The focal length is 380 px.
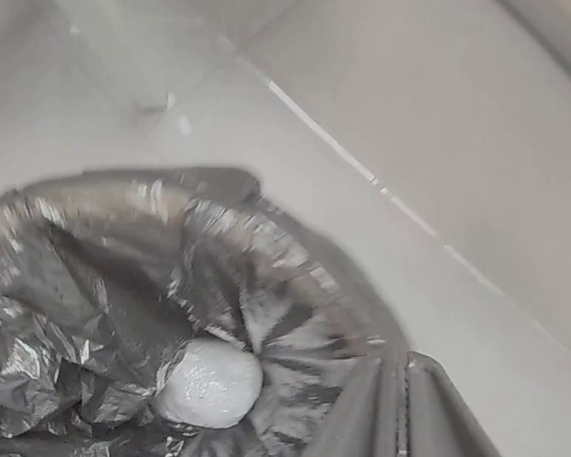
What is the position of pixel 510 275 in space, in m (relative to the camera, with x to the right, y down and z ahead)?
(0.257, 0.064, 0.402)

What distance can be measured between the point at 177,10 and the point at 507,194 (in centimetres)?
44.9

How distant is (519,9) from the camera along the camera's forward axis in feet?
1.360

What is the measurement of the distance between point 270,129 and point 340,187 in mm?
95

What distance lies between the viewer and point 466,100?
41.2 centimetres

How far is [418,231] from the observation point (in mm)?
401

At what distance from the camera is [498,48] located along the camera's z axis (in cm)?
41.9

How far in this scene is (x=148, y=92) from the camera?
355 mm

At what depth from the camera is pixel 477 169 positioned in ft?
1.336

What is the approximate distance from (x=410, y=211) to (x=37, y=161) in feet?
1.315

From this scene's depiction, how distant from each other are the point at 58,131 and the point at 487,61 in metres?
0.516

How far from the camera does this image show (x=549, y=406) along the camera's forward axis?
39.2cm

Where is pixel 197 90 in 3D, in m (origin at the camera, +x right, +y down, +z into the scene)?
(-0.098, -0.141, 0.399)

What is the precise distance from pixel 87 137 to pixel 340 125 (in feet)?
0.881

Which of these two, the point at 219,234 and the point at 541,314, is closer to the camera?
the point at 219,234

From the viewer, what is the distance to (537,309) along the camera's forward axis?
0.399 meters

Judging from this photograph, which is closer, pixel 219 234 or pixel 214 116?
pixel 219 234

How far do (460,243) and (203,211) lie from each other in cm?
34.7

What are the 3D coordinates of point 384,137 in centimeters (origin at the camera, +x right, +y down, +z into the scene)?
(10.7, -9.9, 40.5)

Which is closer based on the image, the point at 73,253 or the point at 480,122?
the point at 73,253

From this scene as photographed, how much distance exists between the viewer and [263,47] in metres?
0.406
